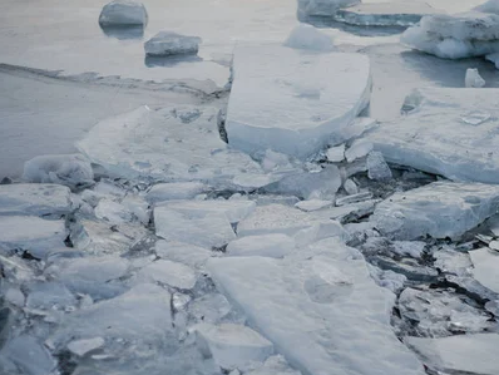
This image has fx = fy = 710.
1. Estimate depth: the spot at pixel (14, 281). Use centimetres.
261.6 cm
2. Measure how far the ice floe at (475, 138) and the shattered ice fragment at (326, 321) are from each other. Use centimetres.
161.6 cm
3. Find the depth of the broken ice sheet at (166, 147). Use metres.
3.733 m
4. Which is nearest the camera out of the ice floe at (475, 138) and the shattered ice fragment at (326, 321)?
The shattered ice fragment
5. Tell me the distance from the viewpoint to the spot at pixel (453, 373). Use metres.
2.392 m
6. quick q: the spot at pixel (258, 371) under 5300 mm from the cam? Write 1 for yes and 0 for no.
1
